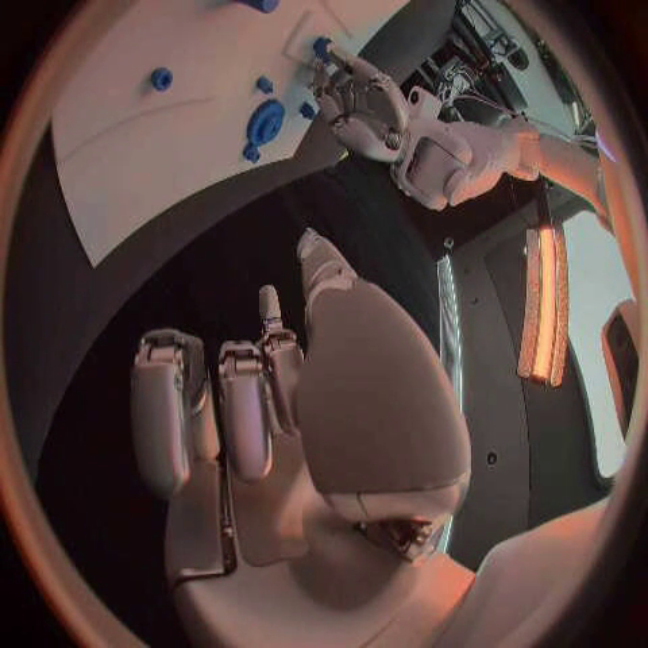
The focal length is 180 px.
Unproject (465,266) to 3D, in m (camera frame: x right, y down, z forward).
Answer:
(1.799, -0.565, 1.788)

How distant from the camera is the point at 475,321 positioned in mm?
1372

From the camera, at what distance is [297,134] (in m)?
0.281

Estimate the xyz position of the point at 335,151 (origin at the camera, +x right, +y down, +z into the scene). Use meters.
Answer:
(0.055, -0.466, 0.512)

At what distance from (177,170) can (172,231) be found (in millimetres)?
92

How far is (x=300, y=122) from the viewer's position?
25.4 cm

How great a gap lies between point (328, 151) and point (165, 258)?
0.505 meters

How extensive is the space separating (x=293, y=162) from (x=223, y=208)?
0.653 feet

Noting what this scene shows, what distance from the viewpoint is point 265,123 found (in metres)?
0.183

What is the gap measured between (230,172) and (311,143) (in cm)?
23.9

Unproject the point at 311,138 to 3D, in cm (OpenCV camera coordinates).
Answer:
(-1.8, -34.0, 33.5)

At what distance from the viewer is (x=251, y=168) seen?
0.848 feet

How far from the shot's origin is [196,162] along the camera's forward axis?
155mm

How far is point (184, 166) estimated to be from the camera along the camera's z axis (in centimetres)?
14.3

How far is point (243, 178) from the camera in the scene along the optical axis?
269 mm

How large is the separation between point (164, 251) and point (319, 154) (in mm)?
449

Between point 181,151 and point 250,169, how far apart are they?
0.514ft

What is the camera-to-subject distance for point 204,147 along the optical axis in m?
0.148
